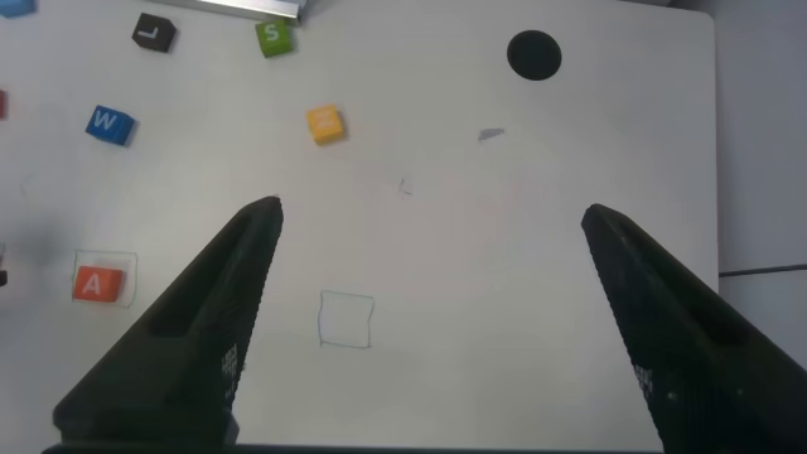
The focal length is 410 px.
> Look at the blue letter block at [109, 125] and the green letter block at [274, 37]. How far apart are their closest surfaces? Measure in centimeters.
around 14.3 cm
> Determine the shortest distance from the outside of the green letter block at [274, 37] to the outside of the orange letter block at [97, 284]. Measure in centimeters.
around 25.0 cm
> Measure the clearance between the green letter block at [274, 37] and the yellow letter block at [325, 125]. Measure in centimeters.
around 7.4 cm
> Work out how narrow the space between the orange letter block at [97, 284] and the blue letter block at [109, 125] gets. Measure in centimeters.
around 11.8 cm
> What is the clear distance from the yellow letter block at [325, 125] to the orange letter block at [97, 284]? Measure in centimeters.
around 21.4 cm
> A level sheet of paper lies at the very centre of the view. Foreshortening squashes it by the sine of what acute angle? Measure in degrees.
around 80°
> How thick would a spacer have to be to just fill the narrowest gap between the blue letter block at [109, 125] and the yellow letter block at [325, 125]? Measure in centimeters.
around 17.0 cm
